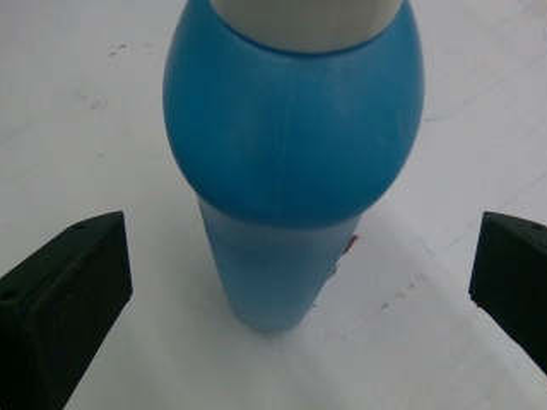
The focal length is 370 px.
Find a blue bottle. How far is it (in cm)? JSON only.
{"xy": [291, 161], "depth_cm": 6.1}
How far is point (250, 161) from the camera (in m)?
0.062
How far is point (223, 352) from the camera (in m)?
0.199
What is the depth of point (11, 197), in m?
0.238
